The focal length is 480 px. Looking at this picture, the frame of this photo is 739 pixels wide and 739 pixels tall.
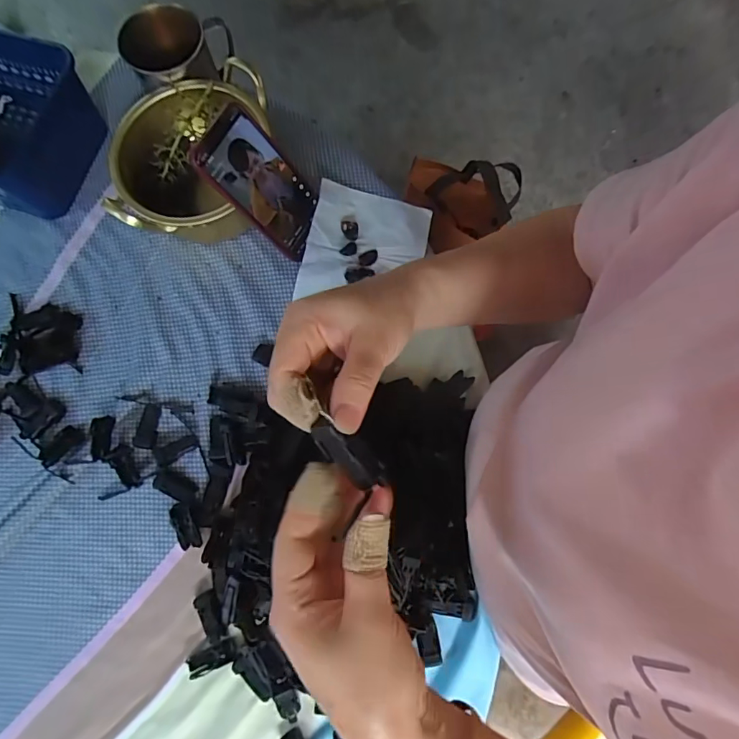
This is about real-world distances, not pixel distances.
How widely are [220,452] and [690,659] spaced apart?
42.7 cm

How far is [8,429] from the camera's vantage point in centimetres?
52.0

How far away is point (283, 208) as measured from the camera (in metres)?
0.522

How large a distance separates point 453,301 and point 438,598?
1.008ft

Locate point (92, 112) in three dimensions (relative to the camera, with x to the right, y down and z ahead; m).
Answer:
(-0.344, -0.319, 0.592)

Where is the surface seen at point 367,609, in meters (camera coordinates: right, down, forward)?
(-0.001, 0.107, 0.214)

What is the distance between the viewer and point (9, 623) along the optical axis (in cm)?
48.9

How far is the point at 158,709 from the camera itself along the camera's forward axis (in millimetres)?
460

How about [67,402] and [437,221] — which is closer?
[67,402]

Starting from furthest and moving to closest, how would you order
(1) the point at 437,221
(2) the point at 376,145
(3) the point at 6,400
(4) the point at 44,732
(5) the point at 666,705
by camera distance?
(2) the point at 376,145 > (1) the point at 437,221 > (3) the point at 6,400 > (4) the point at 44,732 > (5) the point at 666,705

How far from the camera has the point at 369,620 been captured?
21.1 cm

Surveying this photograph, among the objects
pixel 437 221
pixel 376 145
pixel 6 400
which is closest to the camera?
pixel 6 400

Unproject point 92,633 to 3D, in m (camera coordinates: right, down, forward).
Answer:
(-0.281, 0.267, 0.483)

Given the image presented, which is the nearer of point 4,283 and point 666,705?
point 666,705

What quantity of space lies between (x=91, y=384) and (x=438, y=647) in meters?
0.461

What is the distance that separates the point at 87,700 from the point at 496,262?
0.555 metres

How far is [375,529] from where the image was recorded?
225mm

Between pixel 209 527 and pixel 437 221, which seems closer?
pixel 209 527

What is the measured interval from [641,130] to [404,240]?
1.411 metres

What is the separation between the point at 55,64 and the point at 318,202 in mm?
349

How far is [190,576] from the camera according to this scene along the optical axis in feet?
1.596

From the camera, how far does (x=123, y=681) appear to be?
0.468 meters

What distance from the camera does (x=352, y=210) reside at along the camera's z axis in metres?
0.568
